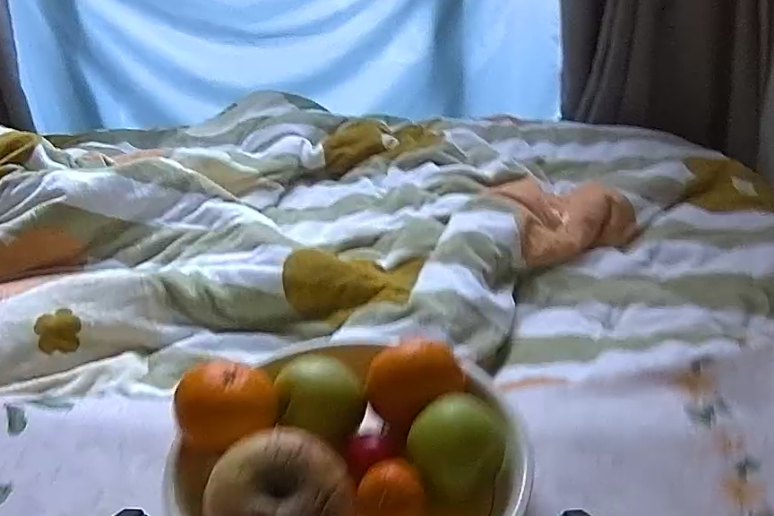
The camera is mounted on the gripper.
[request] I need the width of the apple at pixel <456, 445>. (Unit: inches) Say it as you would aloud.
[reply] two inches
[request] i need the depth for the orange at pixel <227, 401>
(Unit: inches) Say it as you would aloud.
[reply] thirteen inches
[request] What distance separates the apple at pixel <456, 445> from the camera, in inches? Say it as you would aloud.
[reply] thirteen inches
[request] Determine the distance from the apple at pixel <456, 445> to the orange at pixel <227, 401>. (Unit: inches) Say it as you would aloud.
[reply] five inches
